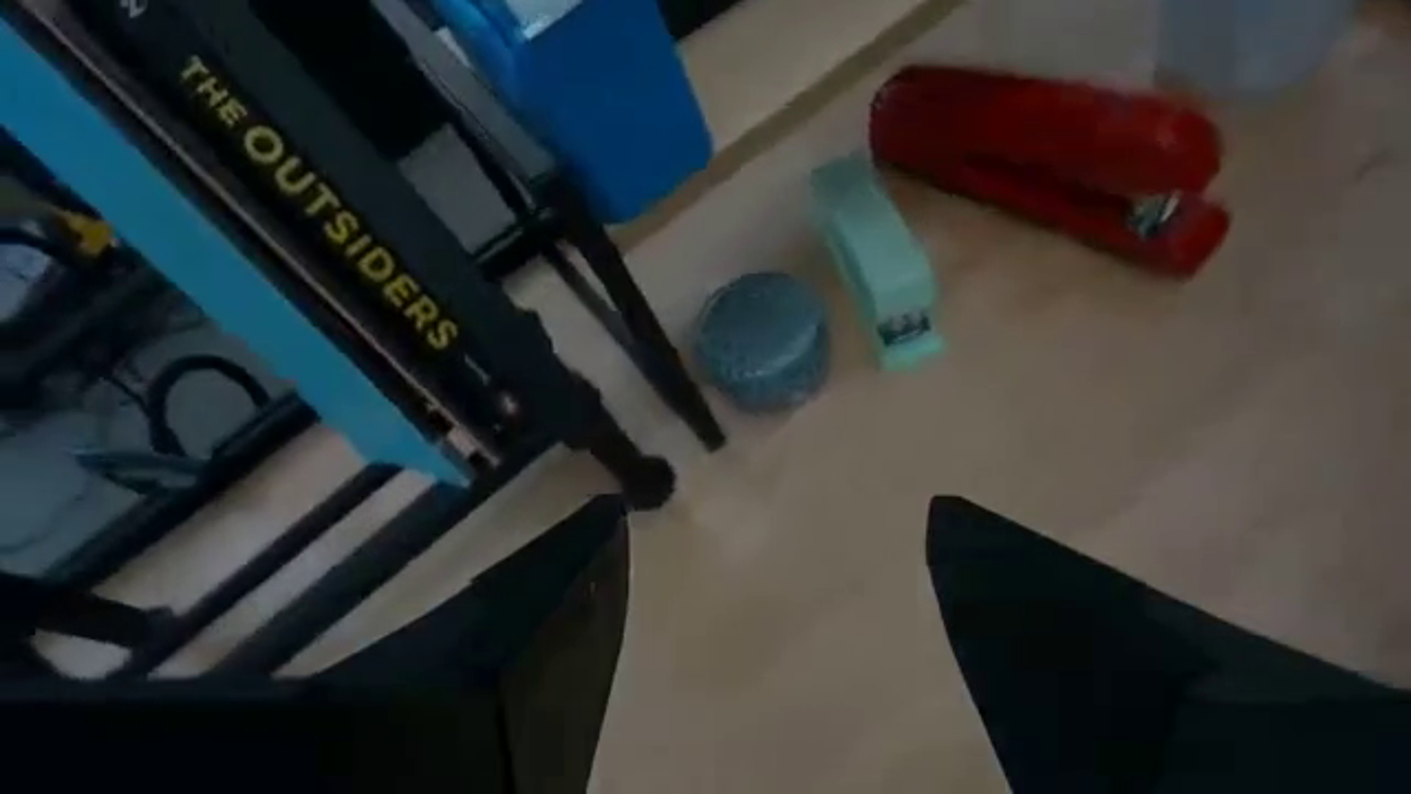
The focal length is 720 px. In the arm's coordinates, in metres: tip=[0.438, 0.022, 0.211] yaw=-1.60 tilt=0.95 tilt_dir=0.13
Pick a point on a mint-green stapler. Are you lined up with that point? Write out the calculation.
Mint-green stapler: pixel (878, 261)
Spot straight below the gripper: (851, 733)
Error right in the image ≈ 0.035 m
Error up in the image ≈ 0.183 m
Image right, in the arm's axes = (cos(yaw), sin(yaw)) = (cos(-1.60), sin(-1.60)) = (-0.029, -1.000)
Image up, in the arm's axes = (-sin(yaw), cos(yaw)) = (1.000, -0.029)
Move = error right × image right + error up × image up = 0.035 × (-0.029, -1.000) + 0.183 × (1.000, -0.029) = (0.182, -0.040) m
Target = tip + move = (0.438, 0.022) + (0.182, -0.040) = (0.620, -0.018) m
Distance to move = √(0.182² + (-0.040)²) = 0.186 m
Lined up (within 0.02 m)? 0.186 ≥ 0.02, so no
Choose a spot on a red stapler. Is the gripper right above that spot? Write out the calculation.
Red stapler: pixel (1054, 162)
Spot straight below the gripper: (851, 733)
Error right in the image ≈ 0.122 m
Error up in the image ≈ 0.234 m
Image right, in the arm's axes = (cos(yaw), sin(yaw)) = (cos(-1.60), sin(-1.60)) = (-0.029, -1.000)
Image up, in the arm's axes = (-sin(yaw), cos(yaw)) = (1.000, -0.029)
Move = error right × image right + error up × image up = 0.122 × (-0.029, -1.000) + 0.234 × (1.000, -0.029) = (0.230, -0.129) m
Target = tip + move = (0.438, 0.022) + (0.230, -0.129) = (0.668, -0.107) m
Distance to move = √(0.230² + (-0.129)²) = 0.264 m
Lined up (within 0.02 m)? 0.264 ≥ 0.02, so no
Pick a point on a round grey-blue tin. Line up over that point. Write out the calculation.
Round grey-blue tin: pixel (763, 338)
Spot straight below the gripper: (851, 733)
Error right in the image ≈ -0.021 m
Error up in the image ≈ 0.160 m
Image right, in the arm's axes = (cos(yaw), sin(yaw)) = (cos(-1.60), sin(-1.60)) = (-0.029, -1.000)
Image up, in the arm's axes = (-sin(yaw), cos(yaw)) = (1.000, -0.029)
Move = error right × image right + error up × image up = -0.021 × (-0.029, -1.000) + 0.160 × (1.000, -0.029) = (0.161, 0.016) m
Target = tip + move = (0.438, 0.022) + (0.161, 0.016) = (0.599, 0.038) m
Distance to move = √(0.161² + 0.016²) = 0.162 m
Lined up to begin with (within 0.02 m)? 0.162 ≥ 0.02, so no
